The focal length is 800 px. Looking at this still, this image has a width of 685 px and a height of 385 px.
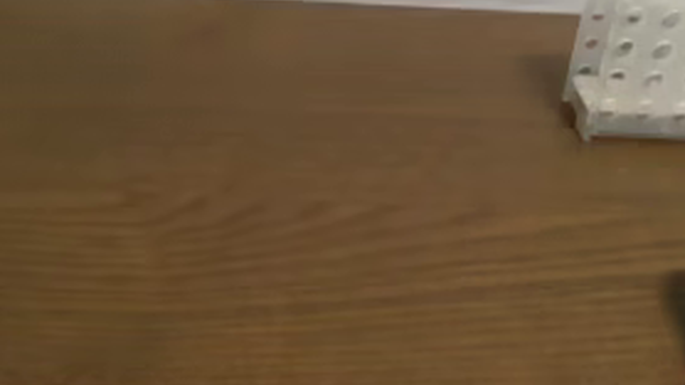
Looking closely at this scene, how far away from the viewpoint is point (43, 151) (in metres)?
0.434

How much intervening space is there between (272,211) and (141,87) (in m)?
0.148

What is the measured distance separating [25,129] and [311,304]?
211 millimetres

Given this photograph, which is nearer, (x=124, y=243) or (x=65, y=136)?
(x=124, y=243)

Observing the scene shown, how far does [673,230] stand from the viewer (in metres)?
0.423

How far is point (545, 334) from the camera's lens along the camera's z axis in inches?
14.04

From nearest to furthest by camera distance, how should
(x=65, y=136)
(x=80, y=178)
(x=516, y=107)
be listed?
1. (x=80, y=178)
2. (x=65, y=136)
3. (x=516, y=107)

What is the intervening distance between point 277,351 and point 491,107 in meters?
0.242

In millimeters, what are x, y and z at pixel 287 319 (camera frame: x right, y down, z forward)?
(-24, 54, 350)

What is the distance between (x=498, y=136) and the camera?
1.581 feet

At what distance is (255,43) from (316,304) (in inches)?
10.13

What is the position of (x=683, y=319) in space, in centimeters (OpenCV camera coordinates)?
(15.0, 5.5, 37.1)

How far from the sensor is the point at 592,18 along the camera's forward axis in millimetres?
479

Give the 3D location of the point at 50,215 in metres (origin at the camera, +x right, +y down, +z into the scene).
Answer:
(-0.145, 0.012, 0.391)

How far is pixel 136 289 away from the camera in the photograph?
0.355 m

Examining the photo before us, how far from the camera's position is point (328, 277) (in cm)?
37.4

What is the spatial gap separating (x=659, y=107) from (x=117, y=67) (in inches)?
13.25

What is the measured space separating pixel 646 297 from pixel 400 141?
15.7 cm

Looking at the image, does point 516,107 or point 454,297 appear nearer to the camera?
point 454,297

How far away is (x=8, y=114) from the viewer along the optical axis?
0.462 metres

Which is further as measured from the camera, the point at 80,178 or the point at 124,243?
the point at 80,178

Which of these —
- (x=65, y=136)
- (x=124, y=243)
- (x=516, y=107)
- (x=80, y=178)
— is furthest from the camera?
(x=516, y=107)

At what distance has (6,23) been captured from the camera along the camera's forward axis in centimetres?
55.7
